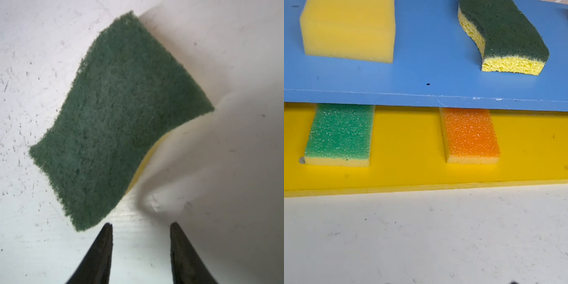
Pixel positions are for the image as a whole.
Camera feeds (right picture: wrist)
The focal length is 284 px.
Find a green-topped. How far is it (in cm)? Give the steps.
Position in the image: (339, 134)
Edges: (310, 133), (371, 136)
Span in pixels = sqrt((371 - 310)**2 + (136 - 133)**2) = 61 px
Physical span ~ 6.7 cm
Depth = focal length * physical span / span in pixels = 284 * 6.7 / 61 = 31.2 cm
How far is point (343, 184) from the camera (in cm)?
31.2
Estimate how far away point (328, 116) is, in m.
0.338
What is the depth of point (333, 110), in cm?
34.5
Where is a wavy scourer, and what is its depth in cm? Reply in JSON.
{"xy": [501, 32], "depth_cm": 26.8}
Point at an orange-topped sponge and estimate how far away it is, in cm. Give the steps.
Position in the image: (470, 134)
Edges: (443, 136), (496, 136)
Span in pixels = 496 - 443 = 53 px
Physical span ~ 7.2 cm
Depth = focal length * physical span / span in pixels = 284 * 7.2 / 53 = 38.6 cm
